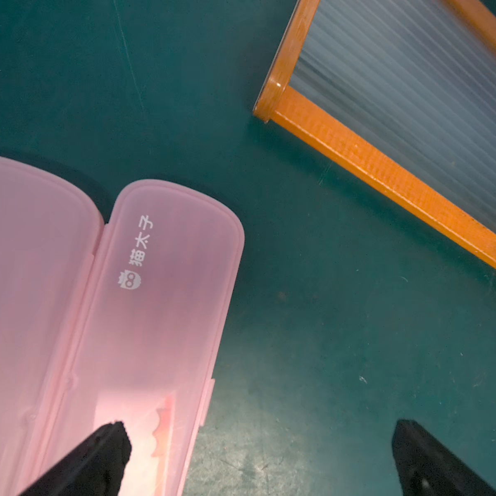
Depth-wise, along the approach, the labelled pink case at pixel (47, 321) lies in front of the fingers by 5.4 centimeters.
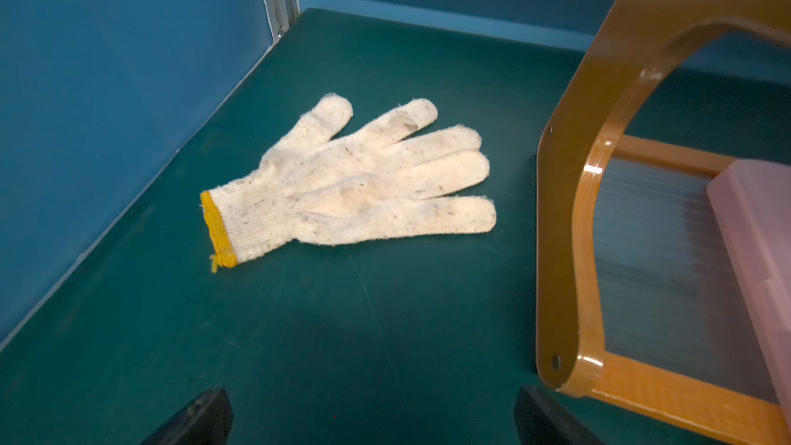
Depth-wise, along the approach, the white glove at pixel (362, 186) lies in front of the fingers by 13.1 centimeters.
